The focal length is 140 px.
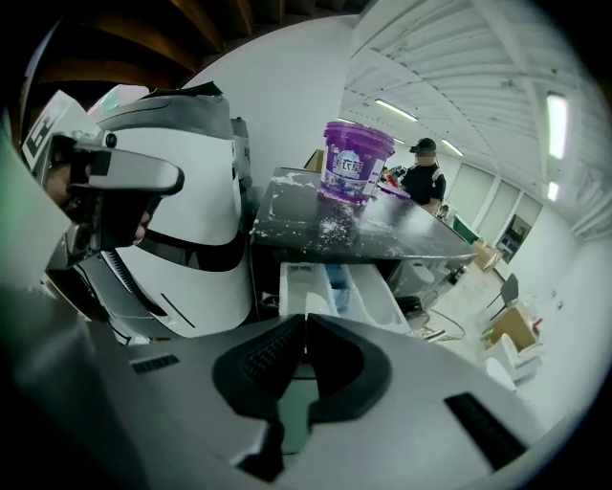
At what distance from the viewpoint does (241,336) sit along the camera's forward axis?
0.066 metres

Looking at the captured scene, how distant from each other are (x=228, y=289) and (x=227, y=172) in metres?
0.376

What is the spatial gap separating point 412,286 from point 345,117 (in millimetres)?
5409

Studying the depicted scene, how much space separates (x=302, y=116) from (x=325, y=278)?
153.5 cm

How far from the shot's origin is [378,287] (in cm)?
20.1

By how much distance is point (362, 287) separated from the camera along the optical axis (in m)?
0.208

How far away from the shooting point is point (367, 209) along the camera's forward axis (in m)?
0.318

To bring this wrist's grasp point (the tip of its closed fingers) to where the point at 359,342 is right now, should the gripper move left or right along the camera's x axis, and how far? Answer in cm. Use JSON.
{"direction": "right", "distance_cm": 3.4}

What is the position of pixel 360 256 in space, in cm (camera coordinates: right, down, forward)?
(6.9, 1.7, 17.5)

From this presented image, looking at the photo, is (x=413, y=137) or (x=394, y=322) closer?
(x=394, y=322)

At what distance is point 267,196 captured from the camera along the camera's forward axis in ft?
0.898

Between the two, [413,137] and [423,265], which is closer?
[423,265]

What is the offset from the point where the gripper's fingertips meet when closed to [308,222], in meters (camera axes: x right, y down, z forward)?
(0.011, -0.083, 0.109)

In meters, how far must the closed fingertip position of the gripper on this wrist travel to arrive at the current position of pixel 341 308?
0.117

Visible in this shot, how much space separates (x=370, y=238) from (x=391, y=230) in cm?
7.8

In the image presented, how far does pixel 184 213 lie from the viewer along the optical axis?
26.1cm

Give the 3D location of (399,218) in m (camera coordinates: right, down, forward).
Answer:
(0.226, -0.058, 0.310)

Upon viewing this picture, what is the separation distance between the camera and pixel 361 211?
0.299 meters

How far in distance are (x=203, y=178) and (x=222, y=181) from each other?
7.0cm

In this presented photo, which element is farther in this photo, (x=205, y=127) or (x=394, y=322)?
(x=205, y=127)

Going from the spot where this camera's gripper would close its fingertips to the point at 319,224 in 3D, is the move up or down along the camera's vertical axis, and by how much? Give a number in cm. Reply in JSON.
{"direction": "up", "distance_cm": 8.1}

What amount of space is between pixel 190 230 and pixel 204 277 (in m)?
0.150

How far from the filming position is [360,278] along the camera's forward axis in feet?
0.708

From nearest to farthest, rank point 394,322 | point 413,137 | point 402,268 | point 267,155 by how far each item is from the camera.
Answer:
point 394,322, point 402,268, point 267,155, point 413,137

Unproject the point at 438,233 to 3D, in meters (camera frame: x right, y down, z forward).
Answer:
(0.347, -0.025, 0.298)

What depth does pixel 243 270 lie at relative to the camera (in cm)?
52.2

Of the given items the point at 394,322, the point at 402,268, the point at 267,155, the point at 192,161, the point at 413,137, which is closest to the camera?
the point at 394,322
